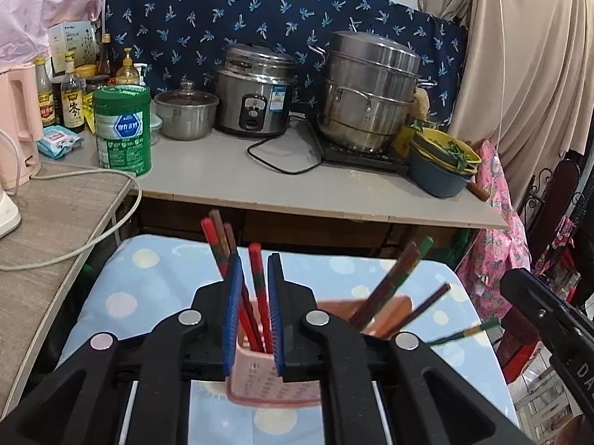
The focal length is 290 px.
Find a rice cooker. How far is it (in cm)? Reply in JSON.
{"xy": [254, 83], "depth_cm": 76.5}
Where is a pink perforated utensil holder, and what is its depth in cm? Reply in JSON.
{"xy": [254, 383], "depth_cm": 24.0}
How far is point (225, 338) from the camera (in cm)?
7.5
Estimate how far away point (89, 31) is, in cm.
84.5
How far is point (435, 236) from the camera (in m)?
0.788
